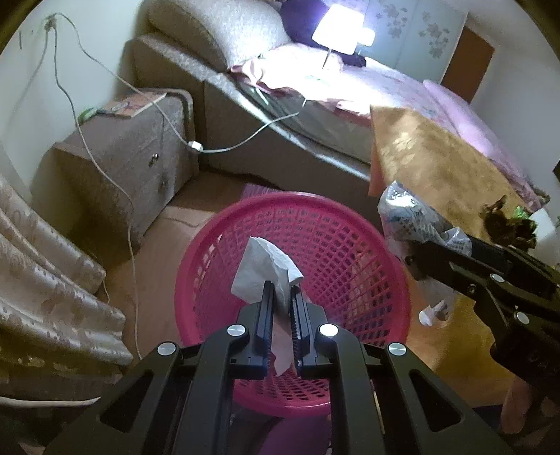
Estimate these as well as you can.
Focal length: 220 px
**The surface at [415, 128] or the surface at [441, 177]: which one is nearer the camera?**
The surface at [441, 177]

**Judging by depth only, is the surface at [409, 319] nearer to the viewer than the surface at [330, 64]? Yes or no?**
Yes

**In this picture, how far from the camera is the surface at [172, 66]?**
Roughly 59.5 cm

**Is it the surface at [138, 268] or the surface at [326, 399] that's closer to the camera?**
The surface at [326, 399]

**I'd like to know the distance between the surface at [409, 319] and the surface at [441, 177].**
Roughly 17.0 cm

